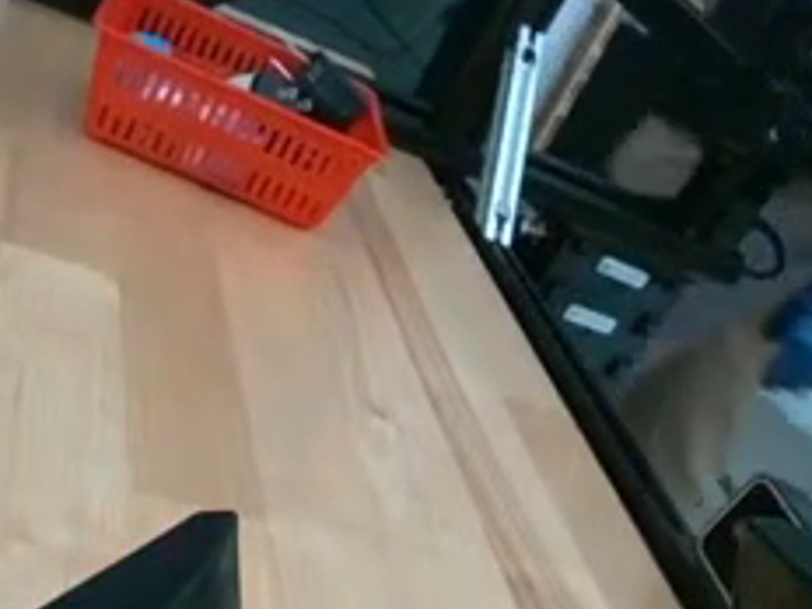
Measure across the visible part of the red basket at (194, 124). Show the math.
Actual size ≈ 14.2 cm
Edges: (99, 50), (365, 168)
Size in the image = √((365 - 99)² + (168 - 50)²) = 291 px
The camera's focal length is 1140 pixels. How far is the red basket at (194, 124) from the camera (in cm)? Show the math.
Distance = focal length · actual size / size in the image = 1140 · 14.2 / 291 = 55.6 cm
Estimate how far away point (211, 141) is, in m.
0.572
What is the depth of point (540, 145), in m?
0.939
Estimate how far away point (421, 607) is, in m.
0.384
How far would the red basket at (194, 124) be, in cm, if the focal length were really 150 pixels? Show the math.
Distance = focal length · actual size / size in the image = 150 · 14.2 / 291 = 7.3 cm
